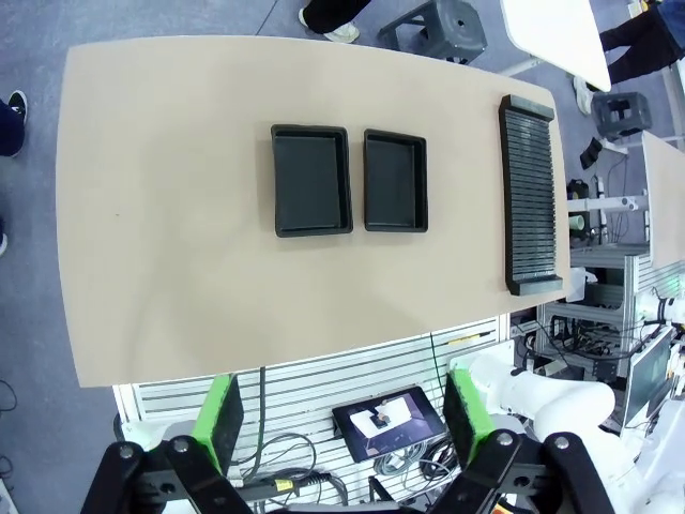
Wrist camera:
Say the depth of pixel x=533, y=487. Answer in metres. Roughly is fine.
around 0.09 m
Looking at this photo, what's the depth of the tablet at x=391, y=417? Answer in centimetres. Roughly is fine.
around 86 cm
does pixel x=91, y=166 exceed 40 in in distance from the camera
no
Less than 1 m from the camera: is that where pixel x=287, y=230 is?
yes
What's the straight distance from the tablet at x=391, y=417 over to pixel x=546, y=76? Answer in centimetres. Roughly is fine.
around 253 cm
